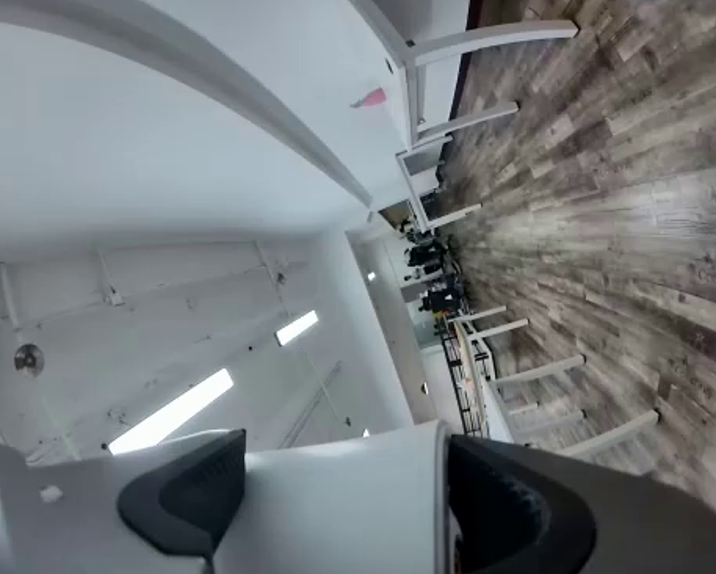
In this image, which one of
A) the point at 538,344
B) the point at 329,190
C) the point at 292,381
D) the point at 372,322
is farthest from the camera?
the point at 372,322

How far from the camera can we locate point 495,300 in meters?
3.219

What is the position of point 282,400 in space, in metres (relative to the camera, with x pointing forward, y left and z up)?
(3.143, 1.113, -1.671)

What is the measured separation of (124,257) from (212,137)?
4.267ft

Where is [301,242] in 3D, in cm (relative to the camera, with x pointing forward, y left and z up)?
(474.2, 113.3, 92.1)

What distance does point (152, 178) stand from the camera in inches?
42.32

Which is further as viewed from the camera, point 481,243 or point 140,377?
point 481,243

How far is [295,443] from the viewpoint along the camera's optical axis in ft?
9.611

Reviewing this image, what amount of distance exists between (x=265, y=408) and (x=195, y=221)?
2.424 m

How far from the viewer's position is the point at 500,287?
2.842 metres

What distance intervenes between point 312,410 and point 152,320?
9.060 feet

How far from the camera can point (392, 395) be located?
16.243 ft

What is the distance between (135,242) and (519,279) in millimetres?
3502

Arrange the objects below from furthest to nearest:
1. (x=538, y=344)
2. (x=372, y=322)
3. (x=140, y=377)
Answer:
(x=372, y=322)
(x=538, y=344)
(x=140, y=377)

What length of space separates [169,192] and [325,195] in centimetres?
179.1

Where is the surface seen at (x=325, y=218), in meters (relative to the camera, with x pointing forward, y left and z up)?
(3.847, 0.529, 1.124)

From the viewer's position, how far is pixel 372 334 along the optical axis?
483.6 centimetres

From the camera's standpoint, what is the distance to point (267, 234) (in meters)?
3.258

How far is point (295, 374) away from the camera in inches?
144.36

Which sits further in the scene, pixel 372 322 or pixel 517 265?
pixel 372 322

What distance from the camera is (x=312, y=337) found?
4.476m

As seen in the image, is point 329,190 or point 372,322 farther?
point 372,322

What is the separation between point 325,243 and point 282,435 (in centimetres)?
351.1
